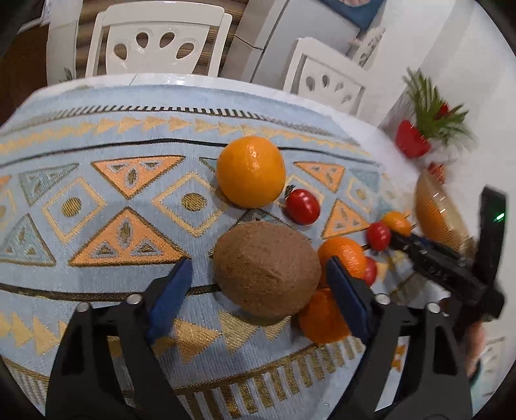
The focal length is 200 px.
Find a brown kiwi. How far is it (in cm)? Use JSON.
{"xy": [267, 269], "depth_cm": 8.9}
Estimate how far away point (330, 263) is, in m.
0.11
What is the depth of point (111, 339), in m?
0.07
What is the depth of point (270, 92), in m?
0.38
